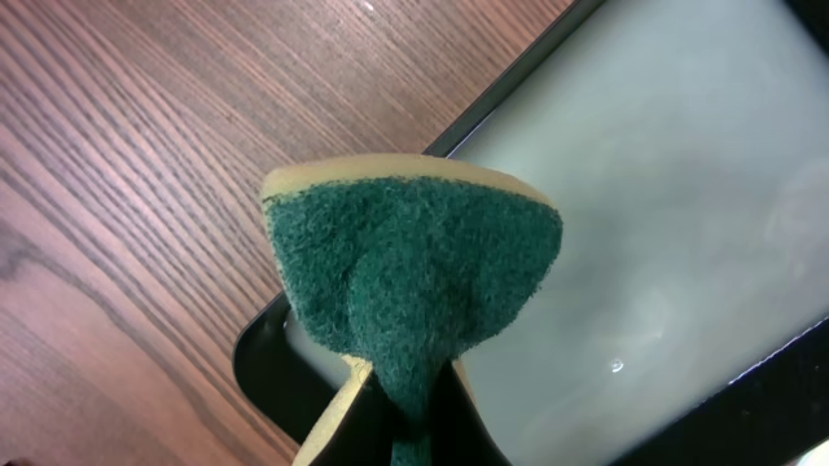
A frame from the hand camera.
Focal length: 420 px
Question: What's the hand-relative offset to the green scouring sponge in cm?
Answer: right by 0.1 cm, up by 4.0 cm, back by 0.5 cm

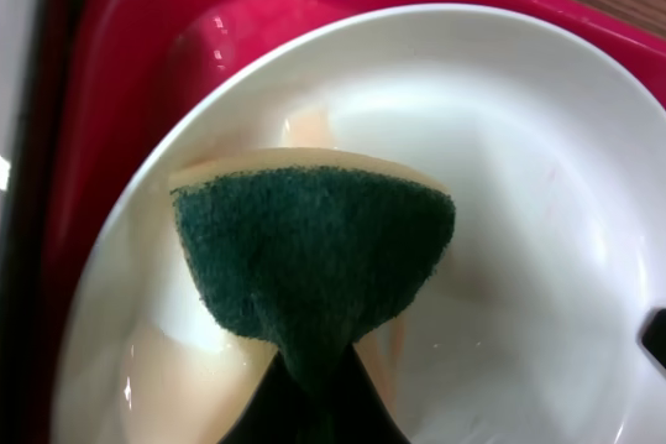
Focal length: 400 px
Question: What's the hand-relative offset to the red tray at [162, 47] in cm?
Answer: left by 3.6 cm, up by 6.8 cm, forward by 3.2 cm

